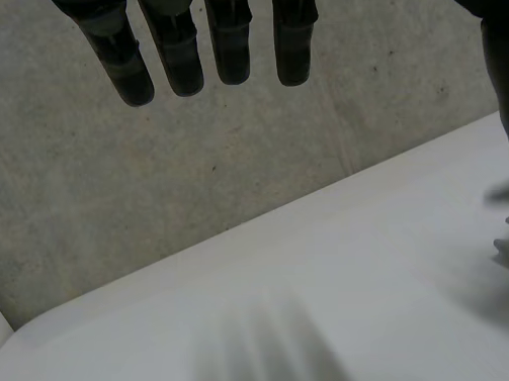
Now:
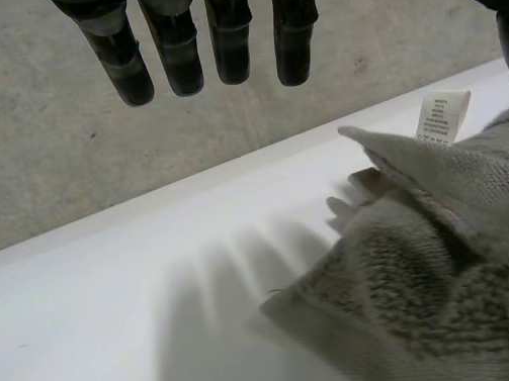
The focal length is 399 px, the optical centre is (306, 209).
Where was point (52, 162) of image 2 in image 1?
[180, 192]
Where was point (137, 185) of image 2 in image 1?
[248, 210]
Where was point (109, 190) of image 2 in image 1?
[226, 215]
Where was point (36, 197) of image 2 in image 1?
[167, 223]
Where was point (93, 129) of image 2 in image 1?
[214, 163]
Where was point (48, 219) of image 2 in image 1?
[175, 242]
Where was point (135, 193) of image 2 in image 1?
[246, 217]
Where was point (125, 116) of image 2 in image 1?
[239, 150]
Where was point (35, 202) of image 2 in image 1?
[166, 228]
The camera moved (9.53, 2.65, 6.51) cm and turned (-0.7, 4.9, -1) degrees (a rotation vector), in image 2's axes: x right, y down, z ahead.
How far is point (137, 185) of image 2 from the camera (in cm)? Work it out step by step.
In image 1: (248, 210)
Lens distortion: small
Without the rotation = (248, 210) rotated by (0.7, -4.9, 1) degrees = (213, 204)
Shift in x = 213 - 137 = 76 px
Pixels from centre = 213 - 306 = -93 px
Depth = (focal length × move right - pixels from centre × move ahead) / shift = (399 × 9.53 - (-93) × 6.51) / 76 = (3802.47 - (-605.43)) / 76 = 4407.9 / 76 = 58.0 cm
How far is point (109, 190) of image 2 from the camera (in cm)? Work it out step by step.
In image 1: (226, 215)
Lens distortion: small
Without the rotation = (226, 215) rotated by (0.7, -4.9, 1) degrees = (190, 208)
Shift in x = 190 - 109 = 81 px
Pixels from centre = 190 - 306 = -116 px
Depth = (focal length × move right - pixels from centre × move ahead) / shift = (399 × 9.53 - (-116) × 6.51) / 81 = (3802.47 - (-755.16)) / 81 = 4557.63 / 81 = 56.3 cm
